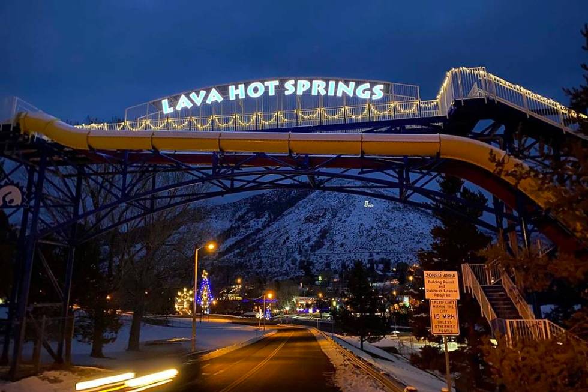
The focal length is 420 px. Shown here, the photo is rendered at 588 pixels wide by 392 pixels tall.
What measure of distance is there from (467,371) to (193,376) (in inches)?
539

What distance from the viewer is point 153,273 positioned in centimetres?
3117

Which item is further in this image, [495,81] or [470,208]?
[470,208]

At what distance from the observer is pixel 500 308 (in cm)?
1514

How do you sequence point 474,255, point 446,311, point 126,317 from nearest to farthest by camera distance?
point 446,311, point 474,255, point 126,317

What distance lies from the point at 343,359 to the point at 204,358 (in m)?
8.33

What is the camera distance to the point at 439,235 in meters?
24.6

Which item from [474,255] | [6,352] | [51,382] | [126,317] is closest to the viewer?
[51,382]

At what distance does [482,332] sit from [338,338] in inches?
1385

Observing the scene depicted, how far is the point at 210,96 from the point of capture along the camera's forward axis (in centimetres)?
2455

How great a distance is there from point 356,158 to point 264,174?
15.1ft

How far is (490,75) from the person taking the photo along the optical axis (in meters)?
18.8

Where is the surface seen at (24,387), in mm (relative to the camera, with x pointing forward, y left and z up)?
(13422, 8656, -6143)

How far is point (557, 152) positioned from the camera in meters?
6.68

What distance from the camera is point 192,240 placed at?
32.2m

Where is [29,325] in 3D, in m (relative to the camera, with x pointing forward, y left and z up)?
(20.42, 12.91, -6.33)

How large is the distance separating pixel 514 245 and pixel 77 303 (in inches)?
920

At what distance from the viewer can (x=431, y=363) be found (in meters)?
22.9

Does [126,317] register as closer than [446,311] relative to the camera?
No

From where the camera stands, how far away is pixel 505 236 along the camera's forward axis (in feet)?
62.9

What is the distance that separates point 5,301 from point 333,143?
1883 centimetres

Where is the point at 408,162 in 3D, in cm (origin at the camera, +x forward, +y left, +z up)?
(1936, -529, 153)

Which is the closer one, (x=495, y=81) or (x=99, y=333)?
(x=495, y=81)
